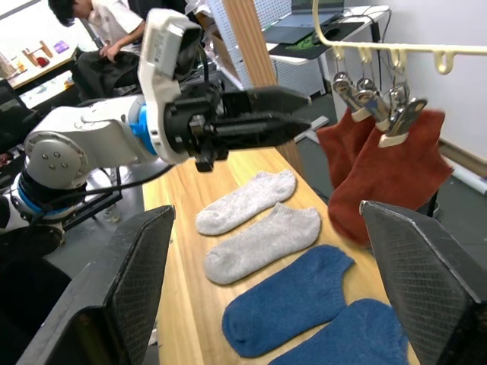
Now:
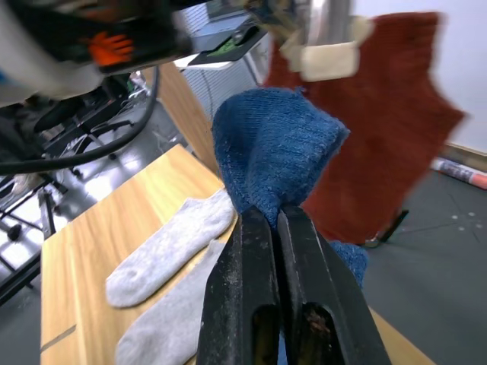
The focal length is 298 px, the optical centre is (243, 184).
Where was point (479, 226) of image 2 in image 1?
out of view
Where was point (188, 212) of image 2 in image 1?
[260, 181]
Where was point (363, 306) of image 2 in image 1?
on the gripper
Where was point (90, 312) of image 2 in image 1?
[183, 234]
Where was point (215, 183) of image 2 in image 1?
[284, 164]
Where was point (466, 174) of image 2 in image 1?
out of view
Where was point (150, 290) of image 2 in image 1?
[228, 228]
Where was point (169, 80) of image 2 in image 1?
[265, 80]
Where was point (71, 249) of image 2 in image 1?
[166, 191]
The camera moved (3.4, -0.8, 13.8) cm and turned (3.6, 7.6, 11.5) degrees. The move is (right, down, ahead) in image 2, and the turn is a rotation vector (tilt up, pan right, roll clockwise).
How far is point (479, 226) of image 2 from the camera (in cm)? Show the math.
In image 1: out of view, so can't triangulate
Estimated depth ≈ 85.1 cm
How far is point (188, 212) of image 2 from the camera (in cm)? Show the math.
In image 1: (260, 181)
Lens distortion: small
Corrected for the turn = (260, 181) rotated by (-3.6, -7.6, -11.5) degrees = (222, 200)
Parallax in x = 222 - 188 = 34 px
Pixels from centre = 222 - 243 = -21 px
Depth = (focal length · move right - pixels from centre · move ahead) / parallax = (298 · 3.4 - (-21) · 13.8) / 34 = (1013.2 - (-289.8)) / 34 = 1303 / 34 = 38.3 cm
